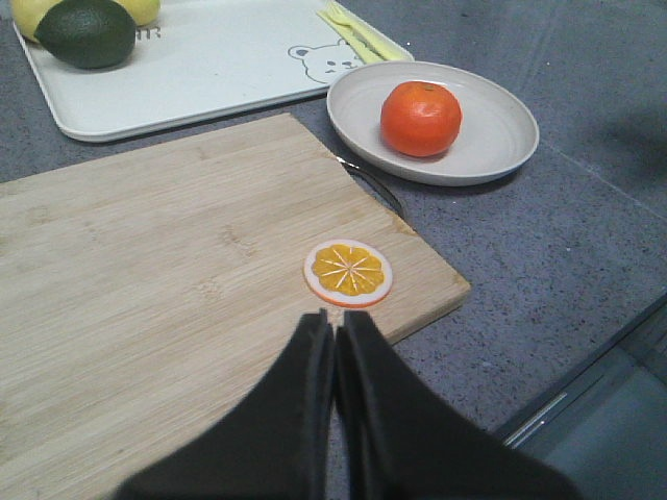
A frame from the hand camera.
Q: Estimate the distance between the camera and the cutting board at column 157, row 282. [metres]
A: 0.310 metres
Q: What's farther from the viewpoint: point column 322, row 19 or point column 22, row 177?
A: point column 322, row 19
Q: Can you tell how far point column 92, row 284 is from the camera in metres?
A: 0.304 metres
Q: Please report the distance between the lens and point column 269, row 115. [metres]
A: 0.491 metres
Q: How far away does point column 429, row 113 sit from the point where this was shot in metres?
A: 0.426 metres
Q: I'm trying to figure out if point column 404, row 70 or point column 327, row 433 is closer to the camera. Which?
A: point column 327, row 433
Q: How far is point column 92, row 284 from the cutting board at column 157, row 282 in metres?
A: 0.037 metres
